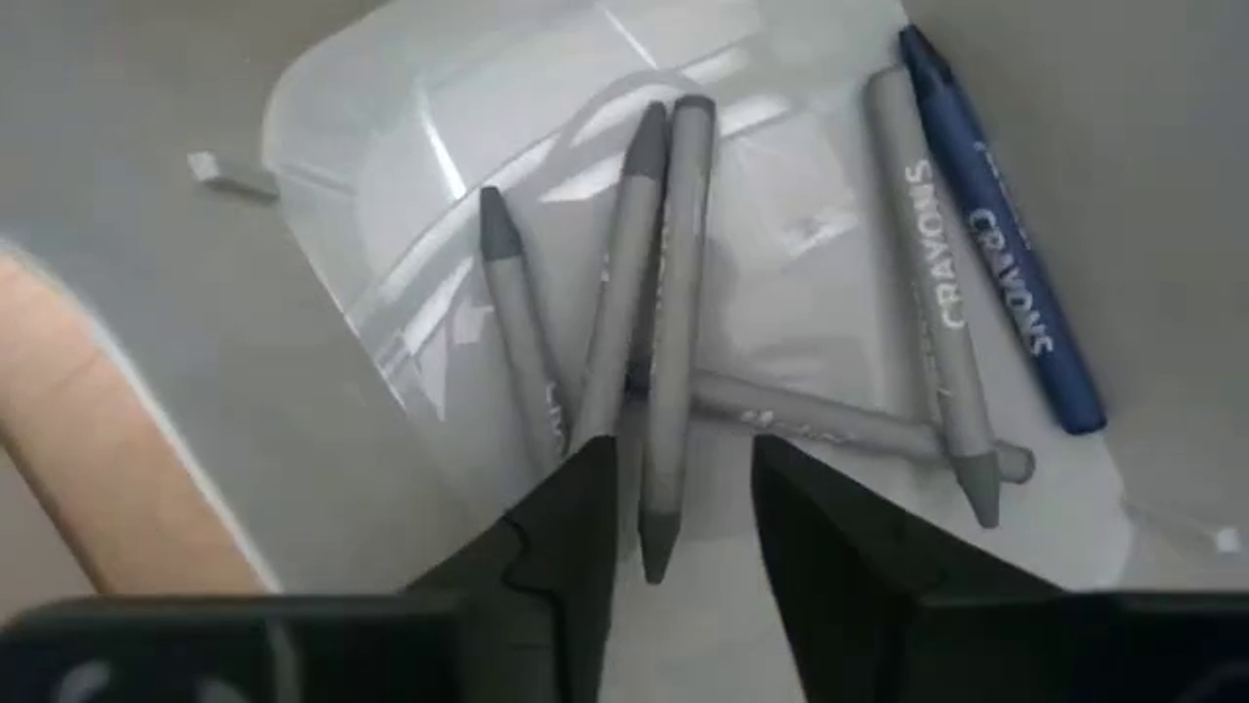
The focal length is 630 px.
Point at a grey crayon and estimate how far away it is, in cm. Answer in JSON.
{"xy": [668, 334], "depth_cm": 11.0}
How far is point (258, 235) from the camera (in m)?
0.103
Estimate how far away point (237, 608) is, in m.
0.035
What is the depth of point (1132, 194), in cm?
10.1
